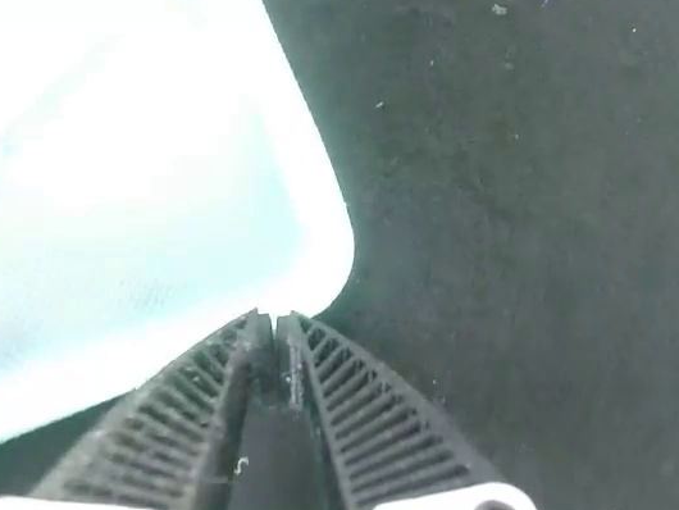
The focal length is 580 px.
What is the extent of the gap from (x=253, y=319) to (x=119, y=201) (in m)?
0.063

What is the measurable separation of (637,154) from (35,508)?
0.214m

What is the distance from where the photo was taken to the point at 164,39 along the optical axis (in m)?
0.174

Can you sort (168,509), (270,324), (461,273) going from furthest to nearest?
(461,273) > (270,324) > (168,509)

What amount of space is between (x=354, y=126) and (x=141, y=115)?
0.214 ft

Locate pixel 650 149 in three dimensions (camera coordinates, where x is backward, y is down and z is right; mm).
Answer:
(-214, -39, 115)

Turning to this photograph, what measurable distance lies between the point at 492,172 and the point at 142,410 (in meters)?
0.141

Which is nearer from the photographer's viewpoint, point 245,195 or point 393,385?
point 393,385

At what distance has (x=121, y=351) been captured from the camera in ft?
0.505

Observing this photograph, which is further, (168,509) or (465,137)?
(465,137)

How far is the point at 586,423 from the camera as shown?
179mm

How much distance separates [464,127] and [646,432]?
0.375ft

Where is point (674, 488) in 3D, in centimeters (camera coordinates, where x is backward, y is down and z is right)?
(-17.9, 7.2, 10.4)

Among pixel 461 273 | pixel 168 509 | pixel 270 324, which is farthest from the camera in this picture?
pixel 461 273

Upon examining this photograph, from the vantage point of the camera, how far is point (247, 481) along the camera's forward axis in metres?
0.160

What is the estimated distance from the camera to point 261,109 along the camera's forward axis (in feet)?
0.577

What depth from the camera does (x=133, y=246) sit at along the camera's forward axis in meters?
0.161

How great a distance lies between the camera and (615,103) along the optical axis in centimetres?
21.7

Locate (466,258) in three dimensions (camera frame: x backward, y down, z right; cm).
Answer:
(-18.5, 0.1, 4.1)

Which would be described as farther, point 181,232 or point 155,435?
point 181,232

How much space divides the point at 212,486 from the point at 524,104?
170 millimetres

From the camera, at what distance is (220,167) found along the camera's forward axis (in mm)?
170

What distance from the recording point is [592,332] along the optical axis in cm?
18.8
